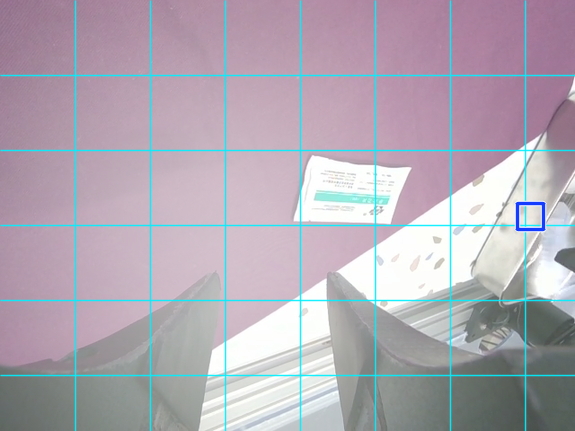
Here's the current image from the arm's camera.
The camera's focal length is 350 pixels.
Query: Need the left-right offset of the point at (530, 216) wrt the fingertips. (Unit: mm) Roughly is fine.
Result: It's 252 millimeters right.
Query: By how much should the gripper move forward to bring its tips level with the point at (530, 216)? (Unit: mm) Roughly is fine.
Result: Approx. 155 millimeters.
